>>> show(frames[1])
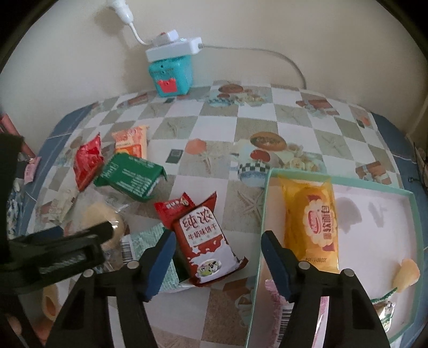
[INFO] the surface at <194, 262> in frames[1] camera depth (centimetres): 13
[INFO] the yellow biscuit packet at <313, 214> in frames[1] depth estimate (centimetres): 12
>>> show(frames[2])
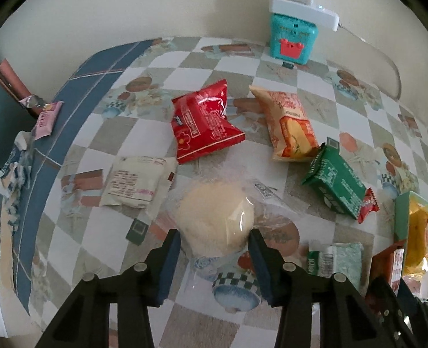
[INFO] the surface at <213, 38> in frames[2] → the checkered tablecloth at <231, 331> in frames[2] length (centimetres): 48
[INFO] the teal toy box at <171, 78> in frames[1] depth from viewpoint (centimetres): 27
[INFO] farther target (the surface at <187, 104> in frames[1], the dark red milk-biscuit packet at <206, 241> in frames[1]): surface at <187, 104> in frames[1]
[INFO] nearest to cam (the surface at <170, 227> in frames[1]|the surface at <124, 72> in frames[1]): surface at <170, 227> in frames[1]
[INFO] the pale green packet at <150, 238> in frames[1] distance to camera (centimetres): 14
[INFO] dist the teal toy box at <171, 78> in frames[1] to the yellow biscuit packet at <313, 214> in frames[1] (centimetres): 34
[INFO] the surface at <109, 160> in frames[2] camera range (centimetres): 20
